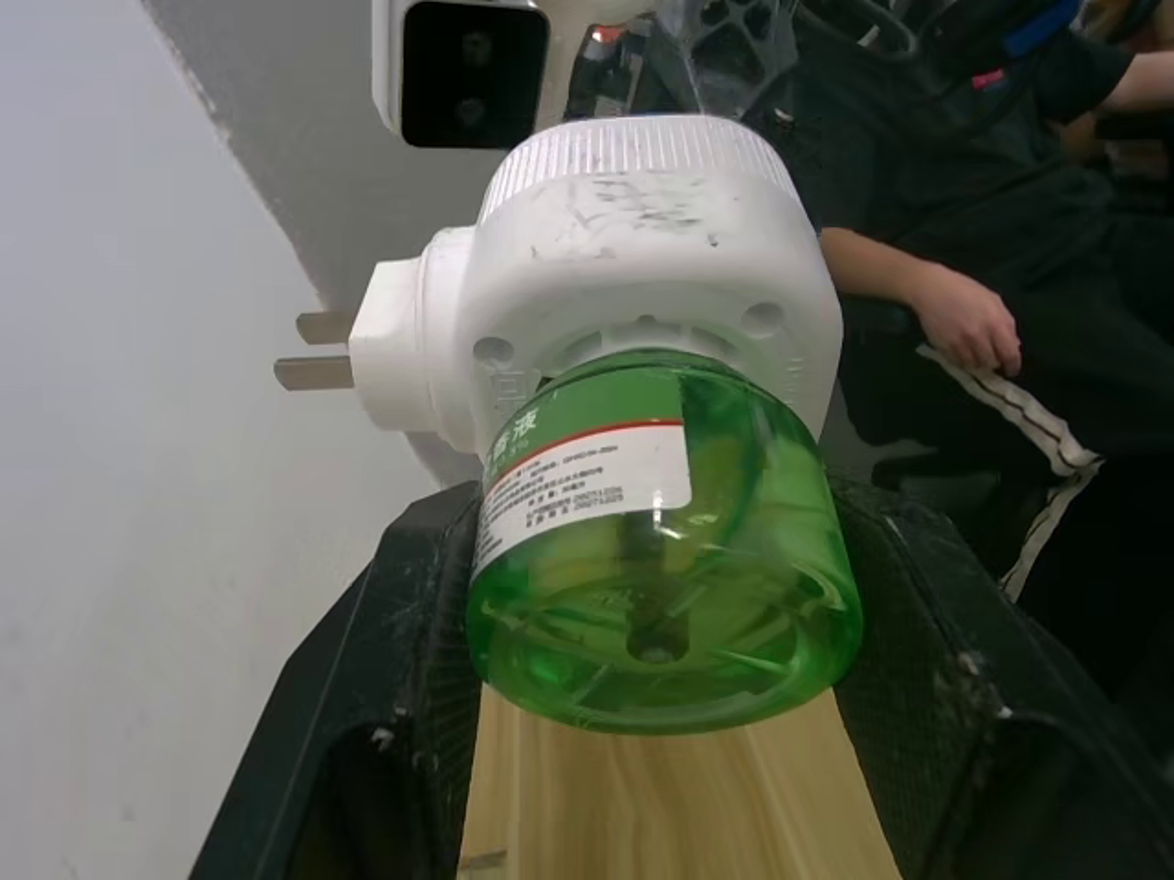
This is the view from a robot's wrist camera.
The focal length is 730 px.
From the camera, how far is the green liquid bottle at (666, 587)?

About 7 cm from the camera.

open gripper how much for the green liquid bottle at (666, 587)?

I'd estimate 4 cm.

